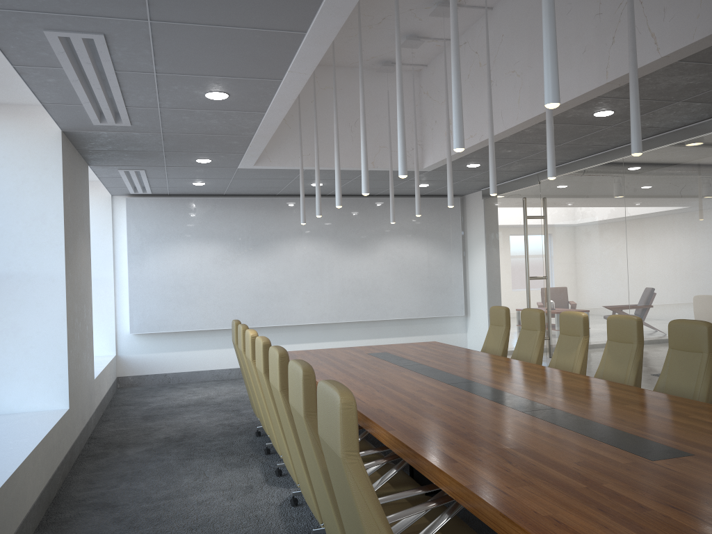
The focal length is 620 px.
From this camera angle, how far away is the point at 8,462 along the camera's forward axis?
176 inches

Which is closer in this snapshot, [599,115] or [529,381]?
[529,381]

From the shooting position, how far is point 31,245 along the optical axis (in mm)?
6334

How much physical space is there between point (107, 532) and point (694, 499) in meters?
4.03

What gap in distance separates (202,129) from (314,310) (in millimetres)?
5935

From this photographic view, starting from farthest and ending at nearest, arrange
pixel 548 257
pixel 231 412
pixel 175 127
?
pixel 548 257 → pixel 231 412 → pixel 175 127

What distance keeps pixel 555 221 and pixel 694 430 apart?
21.7 ft

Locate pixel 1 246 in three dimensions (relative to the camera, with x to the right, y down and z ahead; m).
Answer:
(-3.60, -0.21, 6.26)

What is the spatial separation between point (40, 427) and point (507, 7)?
649cm

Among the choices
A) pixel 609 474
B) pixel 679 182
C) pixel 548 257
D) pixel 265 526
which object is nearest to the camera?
pixel 609 474

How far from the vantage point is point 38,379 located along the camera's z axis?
6.32m

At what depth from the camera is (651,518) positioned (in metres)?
2.37

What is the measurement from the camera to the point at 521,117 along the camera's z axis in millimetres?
6768

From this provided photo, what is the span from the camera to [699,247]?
283 inches

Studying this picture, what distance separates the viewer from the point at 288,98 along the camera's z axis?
555cm

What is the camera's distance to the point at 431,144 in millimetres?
9169

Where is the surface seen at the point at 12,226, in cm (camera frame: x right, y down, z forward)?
(-351, -42, 629)

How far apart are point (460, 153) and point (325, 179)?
272cm

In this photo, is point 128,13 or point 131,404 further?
point 131,404

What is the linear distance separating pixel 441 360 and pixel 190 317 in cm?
601

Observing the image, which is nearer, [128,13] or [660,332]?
[128,13]

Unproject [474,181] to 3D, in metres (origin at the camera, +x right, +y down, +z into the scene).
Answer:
(2.13, -1.54, 11.06)

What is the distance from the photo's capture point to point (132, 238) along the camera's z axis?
11.1m
